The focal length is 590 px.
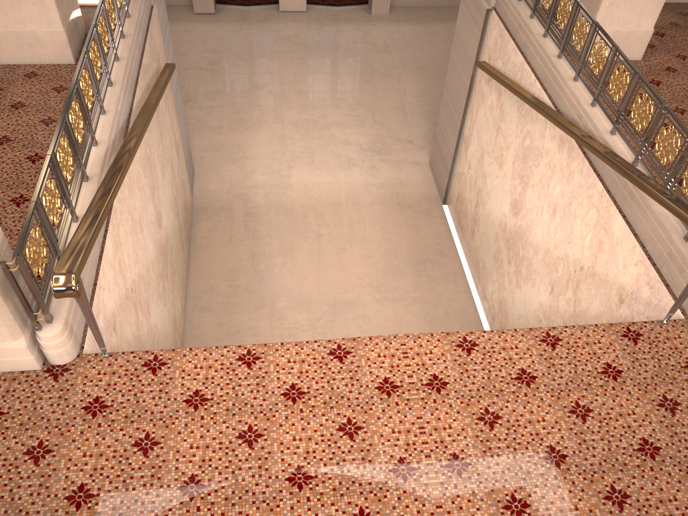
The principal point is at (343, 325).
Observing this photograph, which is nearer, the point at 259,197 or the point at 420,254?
the point at 420,254

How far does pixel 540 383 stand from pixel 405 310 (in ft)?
14.3

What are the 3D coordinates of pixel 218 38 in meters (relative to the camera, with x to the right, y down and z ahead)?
(-2.66, -6.10, 12.57)

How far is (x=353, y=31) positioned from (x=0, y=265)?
12.0m

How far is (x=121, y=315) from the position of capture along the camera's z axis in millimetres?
4589

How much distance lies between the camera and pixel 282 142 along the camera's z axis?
33.7 feet

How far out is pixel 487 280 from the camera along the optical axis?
782 centimetres

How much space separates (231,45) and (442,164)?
6012 mm

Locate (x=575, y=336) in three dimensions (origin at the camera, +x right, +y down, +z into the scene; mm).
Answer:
(1532, 68, 3918)

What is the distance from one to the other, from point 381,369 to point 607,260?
2.51 m

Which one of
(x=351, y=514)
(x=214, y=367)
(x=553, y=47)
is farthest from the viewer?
(x=553, y=47)

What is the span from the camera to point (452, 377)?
3654mm

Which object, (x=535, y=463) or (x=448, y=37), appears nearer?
(x=535, y=463)

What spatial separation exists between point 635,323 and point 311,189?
6402 millimetres

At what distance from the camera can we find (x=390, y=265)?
27.9ft

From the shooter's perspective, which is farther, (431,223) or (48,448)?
(431,223)

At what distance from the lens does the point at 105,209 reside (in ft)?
11.8

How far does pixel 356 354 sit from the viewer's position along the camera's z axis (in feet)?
12.2

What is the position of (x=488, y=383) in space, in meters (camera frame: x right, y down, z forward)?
(0.89, 0.35, 3.64)

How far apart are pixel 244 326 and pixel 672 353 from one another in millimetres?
5105

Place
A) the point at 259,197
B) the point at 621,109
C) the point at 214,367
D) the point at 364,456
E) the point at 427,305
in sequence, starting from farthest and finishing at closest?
1. the point at 259,197
2. the point at 427,305
3. the point at 621,109
4. the point at 214,367
5. the point at 364,456

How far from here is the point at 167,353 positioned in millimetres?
3665

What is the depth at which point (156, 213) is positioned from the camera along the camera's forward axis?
20.3ft
